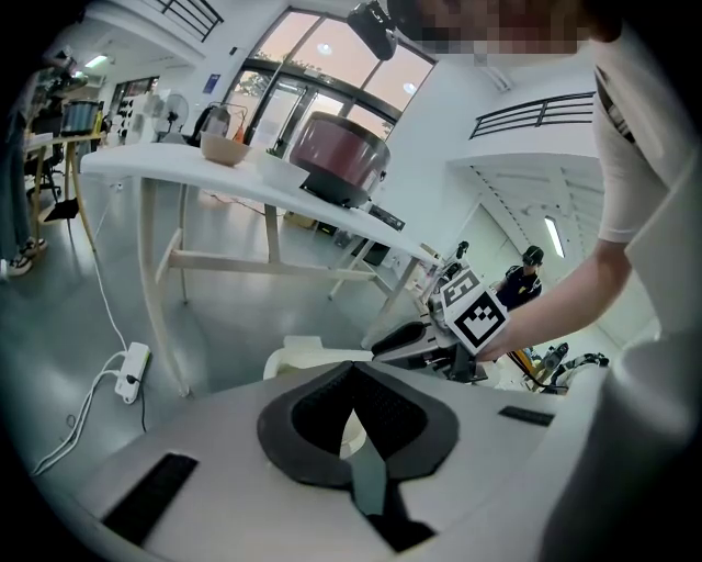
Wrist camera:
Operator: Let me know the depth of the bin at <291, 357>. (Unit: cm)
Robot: Around 38.0 cm.
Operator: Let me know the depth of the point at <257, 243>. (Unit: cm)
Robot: Around 157.2 cm.
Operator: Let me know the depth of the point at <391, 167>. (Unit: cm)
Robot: Around 273.5 cm.
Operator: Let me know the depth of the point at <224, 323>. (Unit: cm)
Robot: Around 72.8 cm.
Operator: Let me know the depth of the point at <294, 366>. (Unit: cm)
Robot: Around 36.6 cm.
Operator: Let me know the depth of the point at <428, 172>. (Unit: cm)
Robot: Around 276.9 cm.
